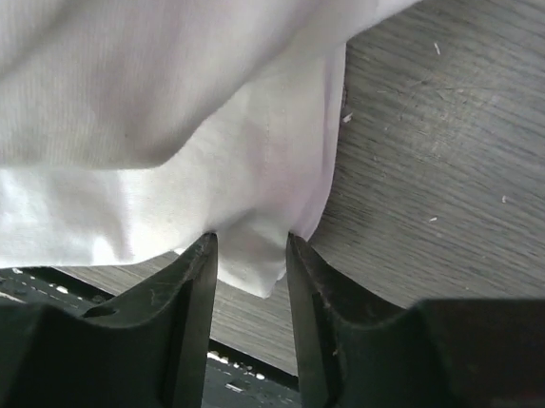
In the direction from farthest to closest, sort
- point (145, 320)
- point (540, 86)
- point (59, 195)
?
point (59, 195) → point (540, 86) → point (145, 320)

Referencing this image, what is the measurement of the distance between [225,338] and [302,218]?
0.274 feet

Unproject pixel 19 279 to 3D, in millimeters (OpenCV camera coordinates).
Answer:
(-136, 40, 194)

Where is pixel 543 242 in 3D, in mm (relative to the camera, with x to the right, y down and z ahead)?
(96, 13, 136)

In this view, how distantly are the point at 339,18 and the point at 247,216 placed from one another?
0.075 meters

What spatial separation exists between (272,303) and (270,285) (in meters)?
0.016

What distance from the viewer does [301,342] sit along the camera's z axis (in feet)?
0.364

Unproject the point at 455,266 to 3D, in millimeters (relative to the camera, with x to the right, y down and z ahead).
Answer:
(70, 24, 146)

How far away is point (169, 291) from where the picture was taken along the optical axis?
8.8cm

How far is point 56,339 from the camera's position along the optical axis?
0.125 ft

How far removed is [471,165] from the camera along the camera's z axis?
0.128 meters

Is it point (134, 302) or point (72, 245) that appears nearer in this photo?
point (134, 302)

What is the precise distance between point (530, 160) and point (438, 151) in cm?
2.8

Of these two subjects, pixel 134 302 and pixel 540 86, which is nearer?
pixel 134 302

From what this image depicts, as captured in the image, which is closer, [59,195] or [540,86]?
[540,86]

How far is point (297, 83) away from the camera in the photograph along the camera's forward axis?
0.119m

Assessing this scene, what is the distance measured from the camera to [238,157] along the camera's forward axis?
5.23 inches

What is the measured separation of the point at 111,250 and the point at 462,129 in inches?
5.42

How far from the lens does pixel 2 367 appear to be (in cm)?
3.1

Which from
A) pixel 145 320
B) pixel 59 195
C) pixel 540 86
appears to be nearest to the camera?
pixel 145 320

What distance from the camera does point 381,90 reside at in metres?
0.122

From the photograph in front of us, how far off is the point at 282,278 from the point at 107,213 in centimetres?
7.7

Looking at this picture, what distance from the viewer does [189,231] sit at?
0.483 ft
